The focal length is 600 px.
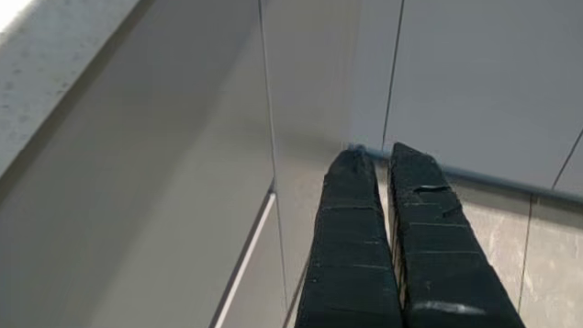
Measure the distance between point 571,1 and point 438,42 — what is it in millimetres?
190

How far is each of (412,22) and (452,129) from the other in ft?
0.726

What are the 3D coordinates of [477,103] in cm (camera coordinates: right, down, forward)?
(29.6, -9.6, 94.6)

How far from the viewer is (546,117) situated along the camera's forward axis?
0.925m

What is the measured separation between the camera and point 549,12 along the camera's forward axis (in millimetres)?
792

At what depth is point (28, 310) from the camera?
0.233m

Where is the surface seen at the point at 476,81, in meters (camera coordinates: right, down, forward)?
(0.285, -0.127, 0.916)

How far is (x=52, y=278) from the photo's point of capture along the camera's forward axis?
246 mm

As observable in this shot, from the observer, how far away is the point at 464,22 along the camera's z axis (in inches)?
33.33

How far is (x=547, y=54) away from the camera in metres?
0.841

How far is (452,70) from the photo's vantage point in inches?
36.02

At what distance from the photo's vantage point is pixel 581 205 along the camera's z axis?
1.117 m

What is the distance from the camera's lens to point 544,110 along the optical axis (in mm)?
917

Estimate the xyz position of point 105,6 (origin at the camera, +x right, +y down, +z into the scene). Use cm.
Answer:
(-6.4, -5.4, 21.1)
